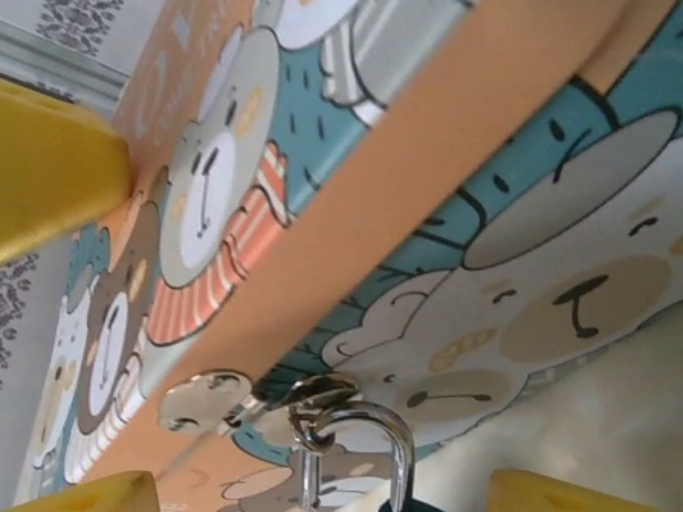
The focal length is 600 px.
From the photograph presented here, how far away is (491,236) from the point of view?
0.259 feet

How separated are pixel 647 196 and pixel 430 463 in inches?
3.34

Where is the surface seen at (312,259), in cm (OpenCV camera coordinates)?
(-0.4, 0.0, 7.4)

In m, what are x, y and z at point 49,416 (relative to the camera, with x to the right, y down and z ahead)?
(-0.078, 0.043, 0.157)

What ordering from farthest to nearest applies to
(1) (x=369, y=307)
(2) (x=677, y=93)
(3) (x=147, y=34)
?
1. (3) (x=147, y=34)
2. (1) (x=369, y=307)
3. (2) (x=677, y=93)

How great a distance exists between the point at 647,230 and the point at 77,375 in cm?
12.4

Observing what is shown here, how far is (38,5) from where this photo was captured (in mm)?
654

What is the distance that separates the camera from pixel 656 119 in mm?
68

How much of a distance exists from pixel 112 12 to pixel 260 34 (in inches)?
25.40

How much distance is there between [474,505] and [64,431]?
0.307 ft

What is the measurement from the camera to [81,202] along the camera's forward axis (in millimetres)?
148

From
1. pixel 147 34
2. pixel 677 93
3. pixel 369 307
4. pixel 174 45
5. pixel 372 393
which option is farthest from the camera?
pixel 147 34

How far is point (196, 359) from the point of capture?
0.088 metres

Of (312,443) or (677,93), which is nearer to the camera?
(677,93)

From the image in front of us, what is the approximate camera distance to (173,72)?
0.459 ft

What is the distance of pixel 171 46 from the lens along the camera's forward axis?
0.149m

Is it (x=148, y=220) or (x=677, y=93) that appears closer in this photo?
(x=677, y=93)

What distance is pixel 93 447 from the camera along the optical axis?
0.365 feet

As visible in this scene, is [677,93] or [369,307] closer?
[677,93]

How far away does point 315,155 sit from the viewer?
0.066 m

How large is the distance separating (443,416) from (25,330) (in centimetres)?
69.6

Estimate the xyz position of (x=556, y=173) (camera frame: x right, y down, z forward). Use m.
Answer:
(0.025, -0.010, 0.072)

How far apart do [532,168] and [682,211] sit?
0.085 feet
